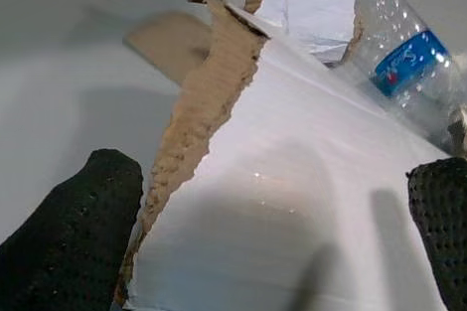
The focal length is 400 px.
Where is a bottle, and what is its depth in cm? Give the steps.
Location: (398, 54)
Edge pixels: (378, 88), (427, 28)
Apparent size = sqrt((427 - 378)^2 + (88 - 28)^2) = 77 px
True size ≈ 5.4 cm
Depth = focal length * true size / apparent size = 400 * 5.4 / 77 = 28.1 cm
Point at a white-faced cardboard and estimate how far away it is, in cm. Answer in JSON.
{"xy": [299, 204], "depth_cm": 11.4}
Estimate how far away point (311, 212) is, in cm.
11.6
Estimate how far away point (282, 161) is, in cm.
11.5
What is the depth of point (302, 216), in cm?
11.4
